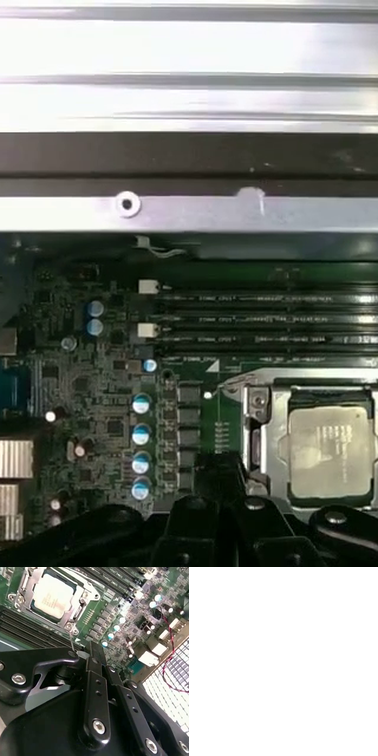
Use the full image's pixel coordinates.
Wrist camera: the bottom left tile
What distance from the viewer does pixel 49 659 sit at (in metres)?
0.093

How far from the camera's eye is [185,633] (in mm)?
202

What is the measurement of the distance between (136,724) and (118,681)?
0.041 metres

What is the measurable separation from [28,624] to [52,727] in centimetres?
18.5

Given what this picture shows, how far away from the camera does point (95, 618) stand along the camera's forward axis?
213 millimetres

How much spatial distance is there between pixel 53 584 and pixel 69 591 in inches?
0.81

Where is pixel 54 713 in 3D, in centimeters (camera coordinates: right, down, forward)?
(-1.7, 2.3, 6.6)

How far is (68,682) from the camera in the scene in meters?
0.110

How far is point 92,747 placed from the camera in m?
0.059

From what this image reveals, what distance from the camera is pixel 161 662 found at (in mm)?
215

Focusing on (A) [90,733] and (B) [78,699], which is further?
(B) [78,699]

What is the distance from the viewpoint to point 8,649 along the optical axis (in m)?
0.216

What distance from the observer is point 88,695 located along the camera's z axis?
7.8cm

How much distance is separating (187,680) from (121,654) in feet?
0.325

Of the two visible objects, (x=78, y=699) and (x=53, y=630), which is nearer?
(x=78, y=699)

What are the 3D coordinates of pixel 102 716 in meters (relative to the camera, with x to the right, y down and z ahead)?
(0.003, 0.024, 0.069)

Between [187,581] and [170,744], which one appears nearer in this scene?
[170,744]

